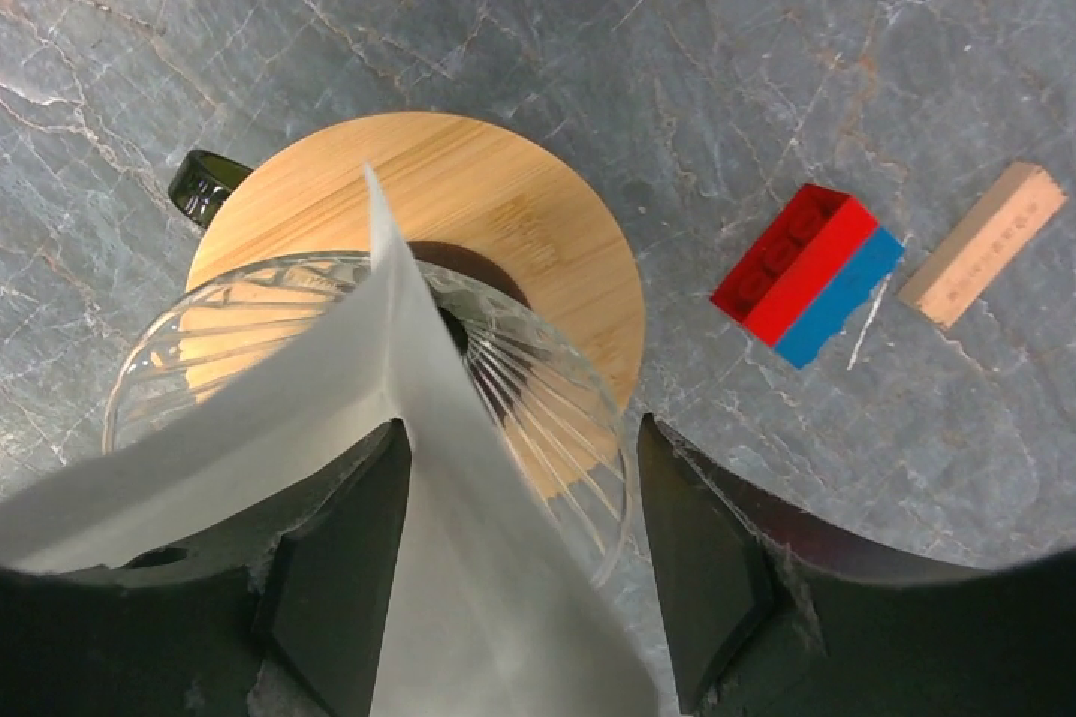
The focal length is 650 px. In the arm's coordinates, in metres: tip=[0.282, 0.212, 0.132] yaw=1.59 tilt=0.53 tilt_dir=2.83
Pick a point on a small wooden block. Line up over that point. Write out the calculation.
Small wooden block: at (982, 243)
Where the gripper would land: (506, 389)
Gap right in the picture ≈ 0.226 m
Gap up in the picture ≈ 0.013 m
Picture right, in the arm's axes = (cos(yaw), sin(yaw)) = (cos(1.59), sin(1.59)) = (-0.019, 1.000)
Picture up, in the arm's axes = (-sin(yaw), cos(yaw)) = (-1.000, -0.019)
Move = gap right * picture right + gap up * picture up = 0.226 * (-0.019, 1.000) + 0.013 * (-1.000, -0.019) = (-0.017, 0.226) m
Target = tip + move = (0.282, 0.212) + (-0.017, 0.226) = (0.265, 0.438) m
Length of the move = sqrt((-0.017)^2 + 0.226^2) = 0.227 m
Lined up before moving (within 0.02 m)? 0.227 >= 0.02, so no
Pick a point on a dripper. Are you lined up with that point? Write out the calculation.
Dripper: at (551, 395)
Where the gripper would land: (506, 389)
Gap right in the picture ≈ 0.012 m
Gap up in the picture ≈ -0.001 m
Picture right, in the arm's axes = (cos(yaw), sin(yaw)) = (cos(1.59), sin(1.59)) = (-0.019, 1.000)
Picture up, in the arm's axes = (-sin(yaw), cos(yaw)) = (-1.000, -0.019)
Move = gap right * picture right + gap up * picture up = 0.012 * (-0.019, 1.000) + (-0.001) * (-1.000, -0.019) = (0.001, 0.012) m
Target = tip + move = (0.282, 0.212) + (0.001, 0.012) = (0.283, 0.224) m
Length of the move = sqrt(0.001^2 + 0.012^2) = 0.012 m
Lined up (within 0.02 m)? 0.012 < 0.02, so yes
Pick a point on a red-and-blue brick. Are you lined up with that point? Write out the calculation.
Red-and-blue brick: at (805, 273)
Where the gripper would land: (506, 389)
Gap right in the picture ≈ 0.130 m
Gap up in the picture ≈ 0.008 m
Picture right, in the arm's axes = (cos(yaw), sin(yaw)) = (cos(1.59), sin(1.59)) = (-0.019, 1.000)
Picture up, in the arm's axes = (-sin(yaw), cos(yaw)) = (-1.000, -0.019)
Move = gap right * picture right + gap up * picture up = 0.130 * (-0.019, 1.000) + 0.008 * (-1.000, -0.019) = (-0.010, 0.130) m
Target = tip + move = (0.282, 0.212) + (-0.010, 0.130) = (0.272, 0.342) m
Length of the move = sqrt((-0.010)^2 + 0.130^2) = 0.130 m
Lined up (within 0.02 m)? 0.130 >= 0.02, so no
